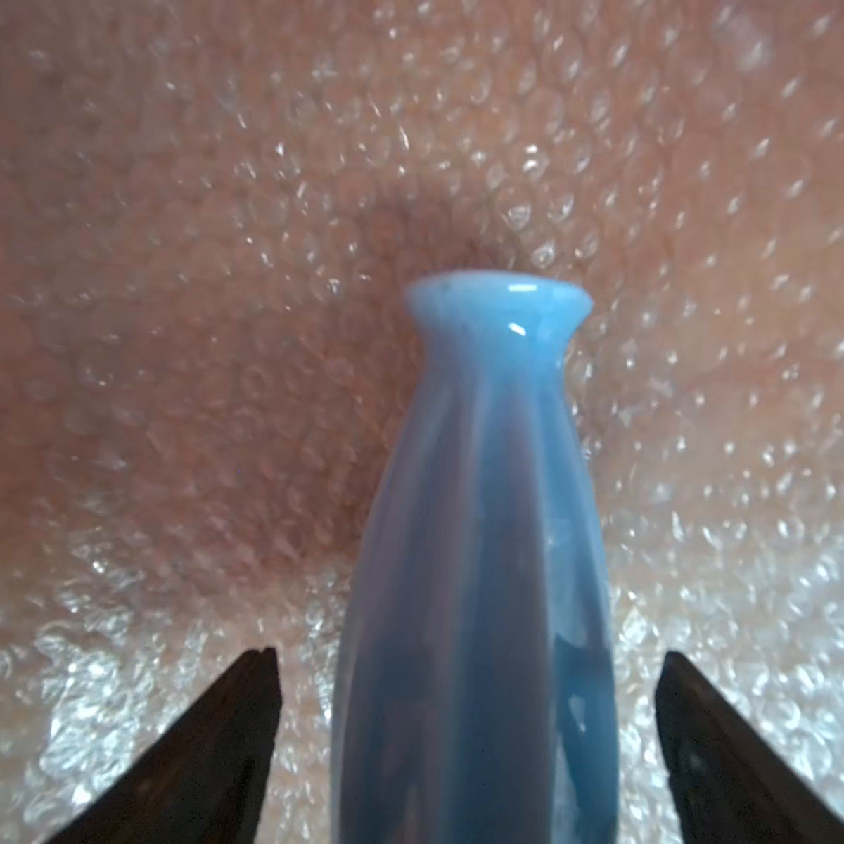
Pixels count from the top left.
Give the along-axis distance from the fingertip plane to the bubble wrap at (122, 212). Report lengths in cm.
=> 5.6 centimeters
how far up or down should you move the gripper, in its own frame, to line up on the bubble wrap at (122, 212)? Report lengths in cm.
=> up 7.7 centimeters
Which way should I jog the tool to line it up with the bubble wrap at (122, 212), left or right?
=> left
